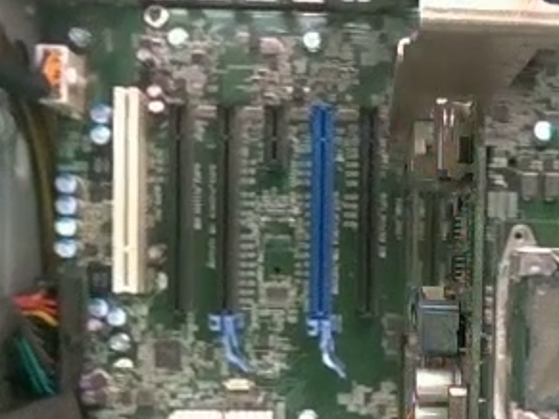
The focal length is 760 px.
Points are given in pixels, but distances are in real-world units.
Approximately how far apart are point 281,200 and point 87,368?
0.111 meters

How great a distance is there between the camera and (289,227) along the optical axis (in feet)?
1.096

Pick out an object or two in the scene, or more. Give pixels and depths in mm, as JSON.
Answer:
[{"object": "board", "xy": [275, 321], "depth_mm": 331}]

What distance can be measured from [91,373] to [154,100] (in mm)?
119

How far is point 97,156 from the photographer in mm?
345

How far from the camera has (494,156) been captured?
32.7 centimetres

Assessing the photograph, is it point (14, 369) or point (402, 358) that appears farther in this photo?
point (402, 358)

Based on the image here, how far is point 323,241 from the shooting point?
0.322 meters

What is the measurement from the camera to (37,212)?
342 millimetres

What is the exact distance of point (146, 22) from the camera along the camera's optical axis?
34.8cm

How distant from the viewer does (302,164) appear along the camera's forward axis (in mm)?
336

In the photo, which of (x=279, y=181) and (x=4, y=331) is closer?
(x=4, y=331)

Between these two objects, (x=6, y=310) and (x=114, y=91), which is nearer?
(x=6, y=310)

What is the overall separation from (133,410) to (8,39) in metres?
0.156

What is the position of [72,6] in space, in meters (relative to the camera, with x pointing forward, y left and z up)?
(0.352, 0.087, 0.085)

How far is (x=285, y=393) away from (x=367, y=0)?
170mm

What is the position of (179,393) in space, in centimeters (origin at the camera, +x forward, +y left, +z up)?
(33.2, 4.3, -8.0)

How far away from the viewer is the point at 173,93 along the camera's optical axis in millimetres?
345
